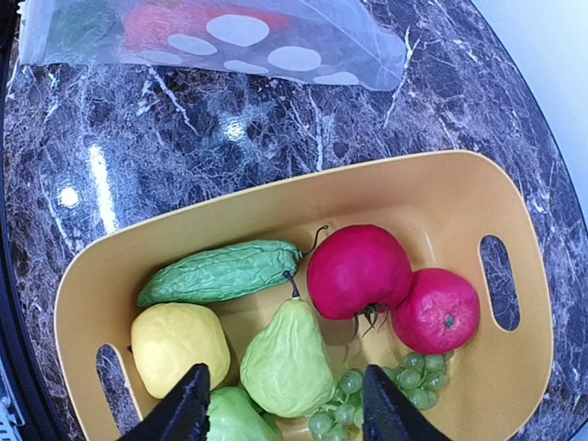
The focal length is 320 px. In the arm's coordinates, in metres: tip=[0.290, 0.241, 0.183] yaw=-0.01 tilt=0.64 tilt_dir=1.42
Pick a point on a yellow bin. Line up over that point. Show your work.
Yellow bin: pixel (439, 201)
Spot straight below the gripper: (271, 329)
Offset right in the image ≈ 0.141 m
Offset up in the image ≈ 0.093 m
Image right, in the arm's axes = (cos(yaw), sin(yaw)) = (cos(-0.01), sin(-0.01)) = (1.000, -0.010)
Image up, in the arm's axes = (-sin(yaw), cos(yaw)) = (0.010, 1.000)
Move = offset right · image right + offset up · image up = 0.141 · (1.000, -0.010) + 0.093 · (0.010, 1.000) = (0.142, 0.092) m
New position = tip + move = (0.290, 0.241) + (0.142, 0.092) = (0.432, 0.333) m
Distance to move = √(0.142² + 0.092²) = 0.169 m
Lined up to begin with (within 0.02 m)? 0.169 ≥ 0.02, so no
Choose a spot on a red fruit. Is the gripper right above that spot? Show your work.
Red fruit: pixel (435, 321)
Spot straight below the gripper: (271, 329)
Offset right in the image ≈ 0.121 m
Offset up in the image ≈ -0.002 m
Image right, in the arm's axes = (cos(yaw), sin(yaw)) = (cos(-0.01), sin(-0.01)) = (1.000, -0.010)
Image up, in the arm's axes = (-sin(yaw), cos(yaw)) = (0.010, 1.000)
Move = offset right · image right + offset up · image up = 0.121 · (1.000, -0.010) + (-0.002) · (0.010, 1.000) = (0.121, -0.003) m
New position = tip + move = (0.290, 0.241) + (0.121, -0.003) = (0.411, 0.238) m
Distance to move = √(0.121² + (-0.003)²) = 0.121 m
Lined up (within 0.02 m)? 0.121 ≥ 0.02, so no
